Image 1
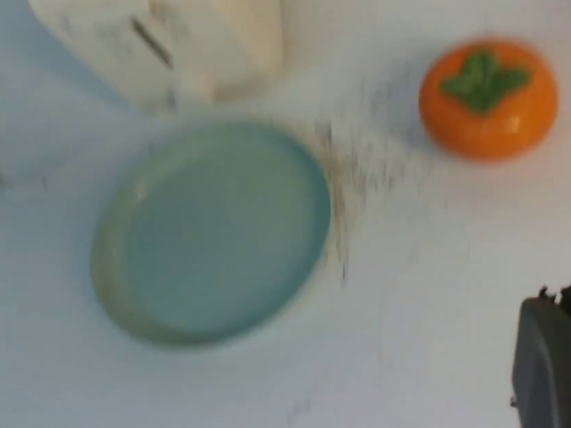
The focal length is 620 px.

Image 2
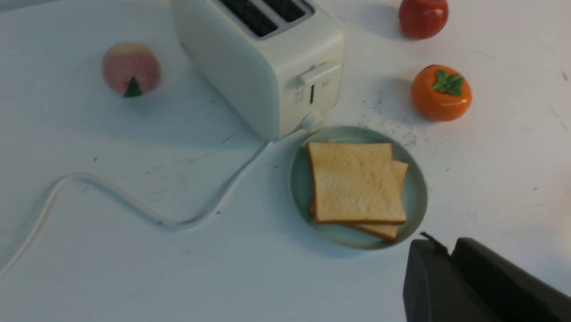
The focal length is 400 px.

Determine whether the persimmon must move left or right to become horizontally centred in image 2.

left

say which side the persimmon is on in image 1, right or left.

right

